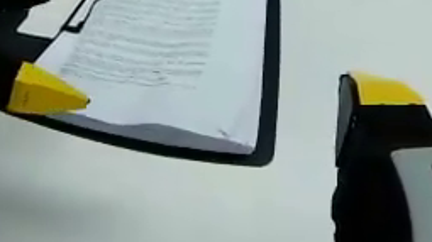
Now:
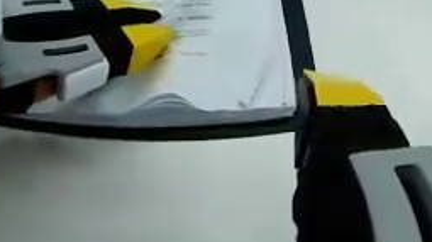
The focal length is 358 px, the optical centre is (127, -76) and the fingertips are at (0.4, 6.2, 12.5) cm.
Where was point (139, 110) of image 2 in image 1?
[133, 125]
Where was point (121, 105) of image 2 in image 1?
[118, 118]
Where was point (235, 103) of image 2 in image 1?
[217, 132]
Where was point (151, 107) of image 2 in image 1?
[143, 124]
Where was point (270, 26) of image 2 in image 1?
[250, 83]
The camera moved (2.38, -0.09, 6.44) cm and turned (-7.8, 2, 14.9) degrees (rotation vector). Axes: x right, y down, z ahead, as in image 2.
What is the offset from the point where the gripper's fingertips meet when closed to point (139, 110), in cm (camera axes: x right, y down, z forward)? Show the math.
In image 1: (133, 125)
Lens distortion: too large to triangulate
Depth by eye ~ 20.1 cm
Right of the camera ~ 0.7 cm
Down from the camera ~ 11.6 cm
From the fingertips = (right, down, depth) - fingertips = (0.7, 11.6, 20.1) - (0.4, 6.2, 12.5) = (0.3, 5.4, 7.6) cm
Is that point where the fingertips would close? no
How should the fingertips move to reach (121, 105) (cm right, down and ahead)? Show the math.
In image 1: (118, 118)
Lens distortion: too large to triangulate
Depth by eye ~ 20.8 cm
Right of the camera ~ -0.4 cm
Down from the camera ~ 11.6 cm
From the fingertips = (right, down, depth) - fingertips = (-0.4, 11.6, 20.8) - (0.4, 6.2, 12.5) = (-0.8, 5.4, 8.3) cm
Is that point where the fingertips would close? no
